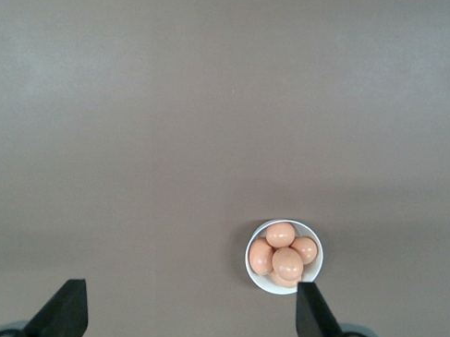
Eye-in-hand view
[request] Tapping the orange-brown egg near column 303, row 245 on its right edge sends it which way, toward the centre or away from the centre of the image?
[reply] toward the centre
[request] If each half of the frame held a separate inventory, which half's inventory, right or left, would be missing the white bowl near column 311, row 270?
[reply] left
